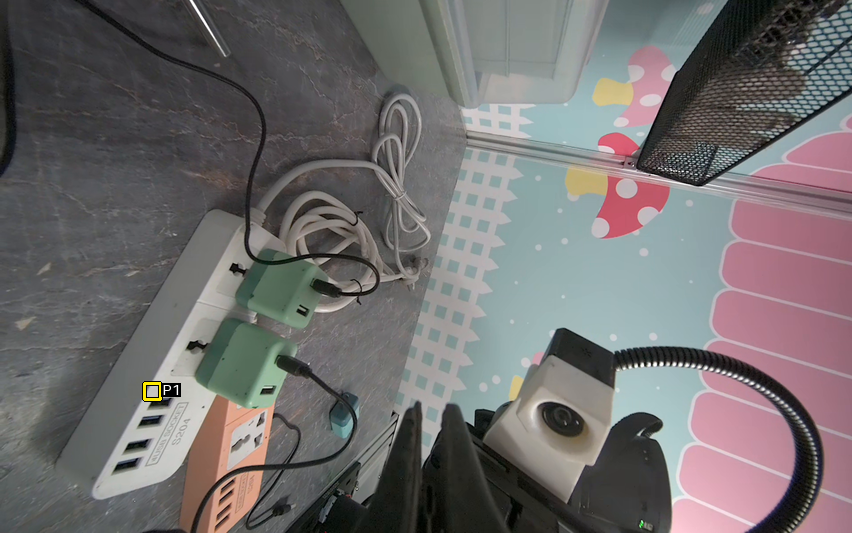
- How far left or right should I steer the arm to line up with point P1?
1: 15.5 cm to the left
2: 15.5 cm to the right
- 1: 15.5 cm to the left
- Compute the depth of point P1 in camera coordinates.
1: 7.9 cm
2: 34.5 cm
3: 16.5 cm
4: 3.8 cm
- 3: 16.5 cm
